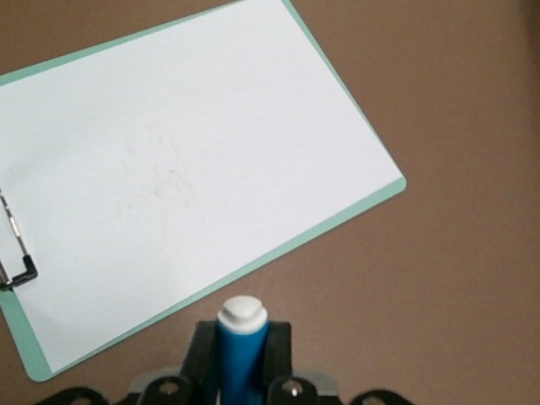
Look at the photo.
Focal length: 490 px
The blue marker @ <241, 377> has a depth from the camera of 0.145 meters.
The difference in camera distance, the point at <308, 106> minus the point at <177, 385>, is 0.293 meters.
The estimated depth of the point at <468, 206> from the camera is 0.413 meters.
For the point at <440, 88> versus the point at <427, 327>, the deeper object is the point at <440, 88>.
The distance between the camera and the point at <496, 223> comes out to 0.413 meters.
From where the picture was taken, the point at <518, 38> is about 0.488 meters away.
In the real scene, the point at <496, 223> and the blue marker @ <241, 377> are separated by 0.335 meters, point to point.
